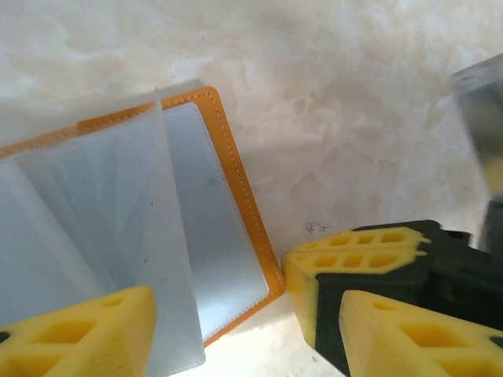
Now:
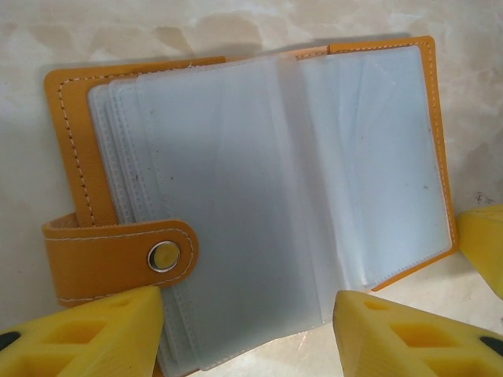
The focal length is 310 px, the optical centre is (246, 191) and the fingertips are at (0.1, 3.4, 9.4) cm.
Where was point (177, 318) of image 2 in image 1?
out of view
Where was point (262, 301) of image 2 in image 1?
out of view
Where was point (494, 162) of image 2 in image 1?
[325, 189]
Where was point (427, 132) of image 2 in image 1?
[222, 185]
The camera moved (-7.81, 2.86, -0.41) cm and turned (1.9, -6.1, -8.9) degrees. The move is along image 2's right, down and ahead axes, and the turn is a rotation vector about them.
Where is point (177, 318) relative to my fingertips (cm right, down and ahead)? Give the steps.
In image 1: out of view, so can't triangulate
Depth by eye: about 9.6 cm
Right of the camera = (x - centre x) * depth / focal length = (177 - 246) * 9.6 / 310 = -2.1 cm
Down from the camera = (y - centre y) * depth / focal length = (318 - 191) * 9.6 / 310 = 3.9 cm
From the fingertips = (right, down, depth) - fingertips = (-2.1, 3.9, 9.6) - (0.1, 3.4, 9.4) = (-2.2, 0.5, 0.2) cm
Between the fingers? maybe
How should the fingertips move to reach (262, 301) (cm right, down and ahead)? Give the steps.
In image 1: out of view, so can't triangulate
Depth by eye: about 10.2 cm
Right of the camera = (x - centre x) * depth / focal length = (262 - 246) * 10.2 / 310 = 0.5 cm
Down from the camera = (y - centre y) * depth / focal length = (301 - 191) * 10.2 / 310 = 3.6 cm
From the fingertips = (right, down, depth) - fingertips = (0.5, 3.6, 10.2) - (0.1, 3.4, 9.4) = (0.4, 0.2, 0.8) cm
Between the fingers? maybe
